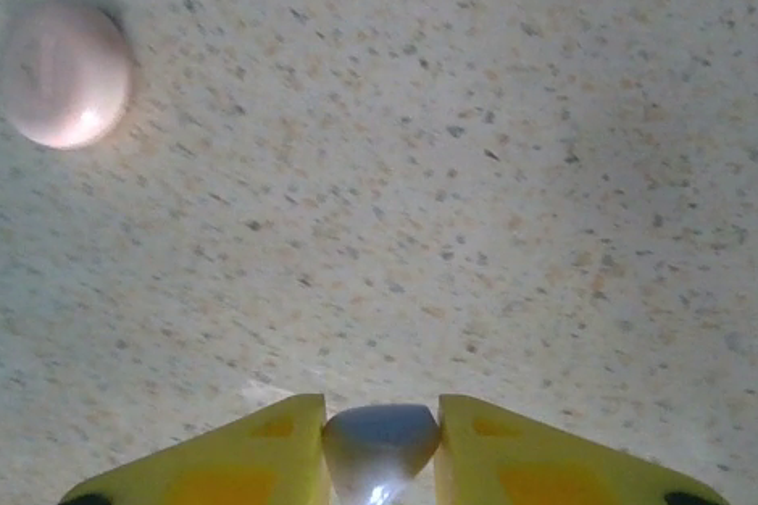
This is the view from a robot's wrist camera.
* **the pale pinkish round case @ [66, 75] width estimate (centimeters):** 4.6
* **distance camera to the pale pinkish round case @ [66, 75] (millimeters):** 198
